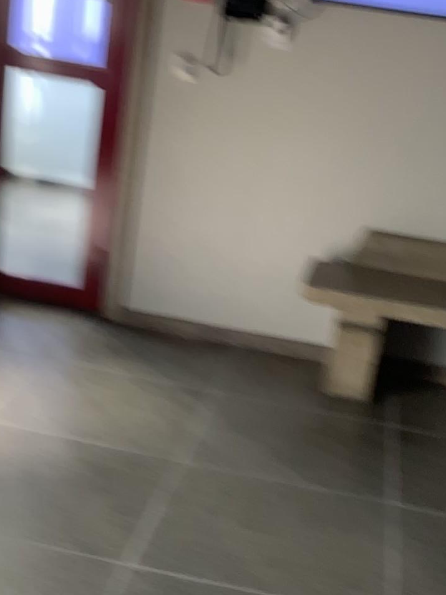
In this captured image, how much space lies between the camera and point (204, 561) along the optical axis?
8.70 ft

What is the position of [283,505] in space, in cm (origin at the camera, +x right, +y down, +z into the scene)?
(18, 63, 303)

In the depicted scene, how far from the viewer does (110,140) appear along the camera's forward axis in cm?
442

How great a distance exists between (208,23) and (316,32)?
445 mm

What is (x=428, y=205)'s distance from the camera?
4234mm

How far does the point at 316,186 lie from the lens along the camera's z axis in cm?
428

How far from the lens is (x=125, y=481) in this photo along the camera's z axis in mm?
3021

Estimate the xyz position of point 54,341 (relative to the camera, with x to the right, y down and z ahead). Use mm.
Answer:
(-696, 182, 4143)

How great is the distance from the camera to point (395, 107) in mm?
4153

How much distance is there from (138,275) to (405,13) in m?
1.58

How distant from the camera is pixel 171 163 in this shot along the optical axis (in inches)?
172

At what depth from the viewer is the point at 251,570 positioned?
8.66 feet

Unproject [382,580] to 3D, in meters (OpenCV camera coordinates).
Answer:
(0.43, 0.76, 2.69)

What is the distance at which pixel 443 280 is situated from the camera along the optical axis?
4.08 m
